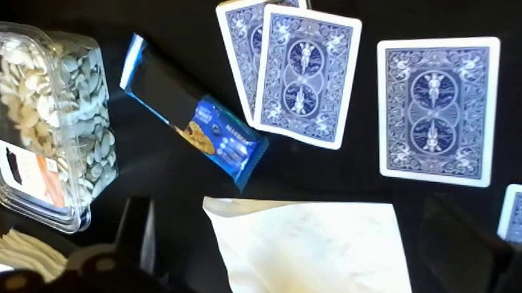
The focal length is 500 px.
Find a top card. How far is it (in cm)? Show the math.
Location: (310, 37)
Endpoints: (294, 137), (314, 11)
Span in the image = sqrt((314 - 294)^2 + (137 - 11)^2) = 128 px
True span ≈ 8.7 cm
Distance from the camera = focal length * true span / span in the image = 500 * 8.7 / 128 = 34.0 cm
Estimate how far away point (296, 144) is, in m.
0.361
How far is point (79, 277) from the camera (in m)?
0.113
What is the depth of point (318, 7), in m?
0.314
